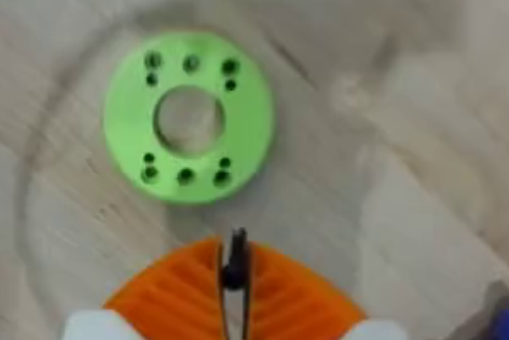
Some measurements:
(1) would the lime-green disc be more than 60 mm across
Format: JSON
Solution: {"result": true}
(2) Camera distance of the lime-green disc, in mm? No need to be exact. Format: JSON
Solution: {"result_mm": 317}
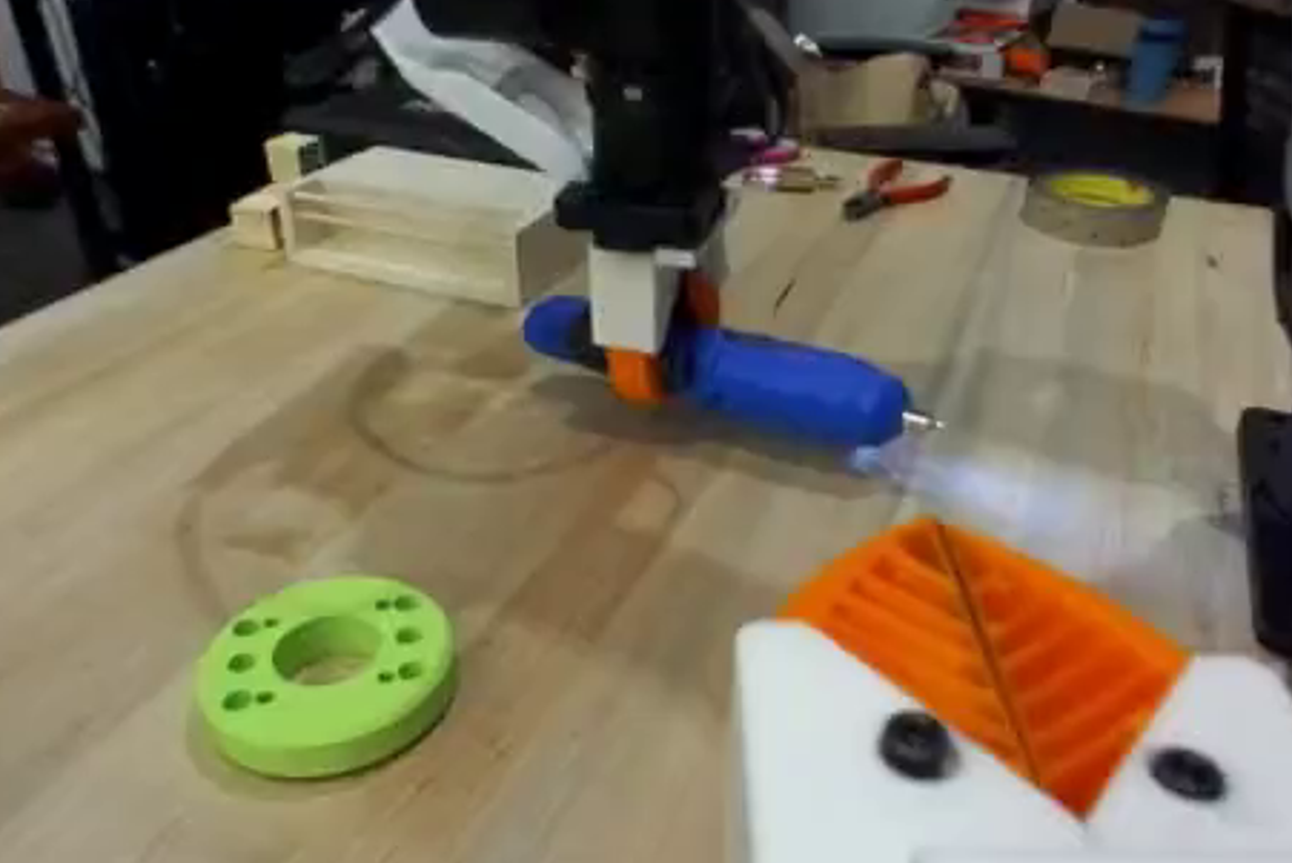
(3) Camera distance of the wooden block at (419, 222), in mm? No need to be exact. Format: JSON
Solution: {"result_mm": 689}
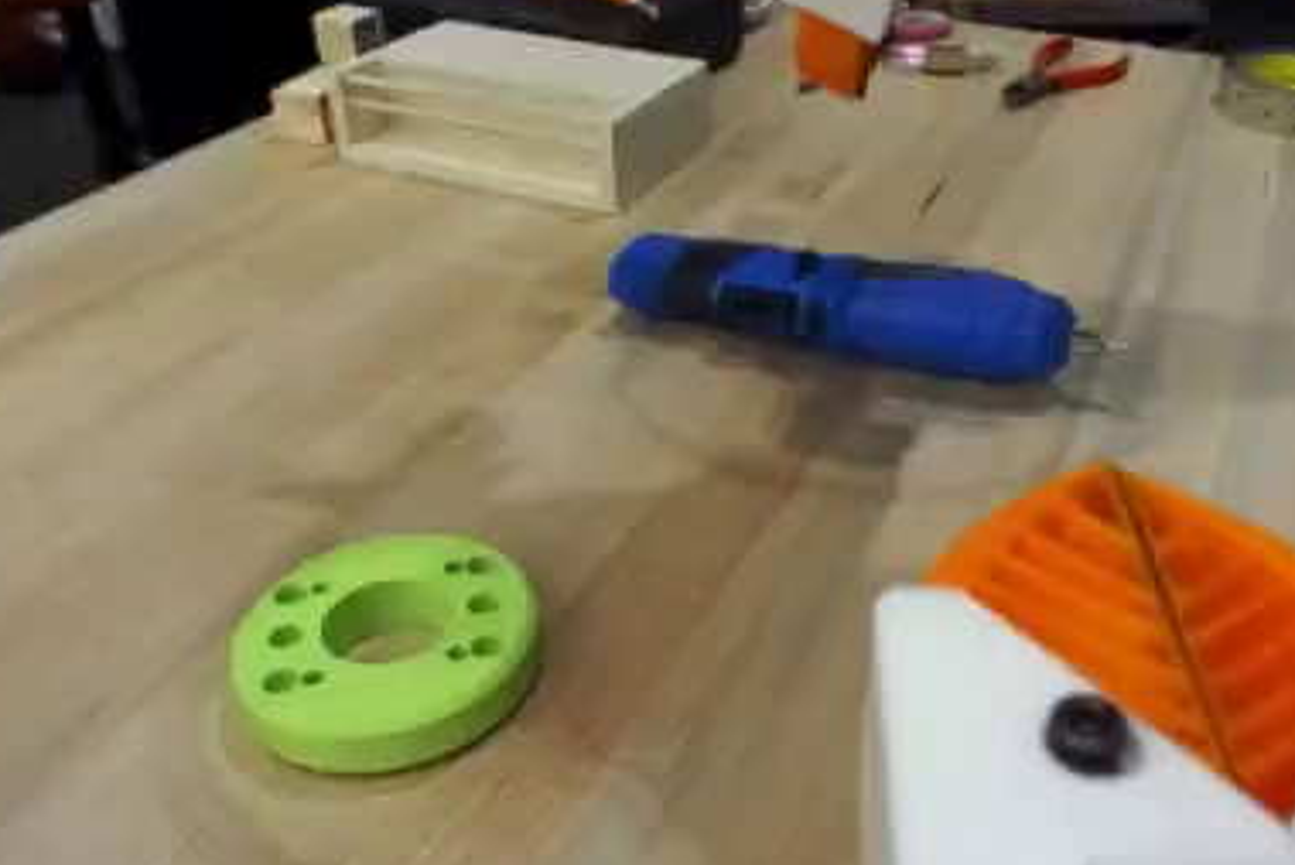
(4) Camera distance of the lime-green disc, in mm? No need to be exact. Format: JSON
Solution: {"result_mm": 345}
